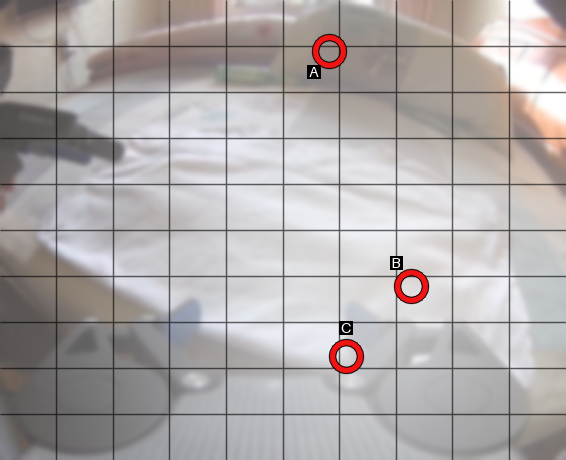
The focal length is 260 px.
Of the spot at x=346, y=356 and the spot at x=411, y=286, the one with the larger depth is the spot at x=411, y=286.
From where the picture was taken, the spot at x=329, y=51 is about 51.3cm away.
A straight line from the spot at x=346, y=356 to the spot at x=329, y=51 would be 66.1cm long.
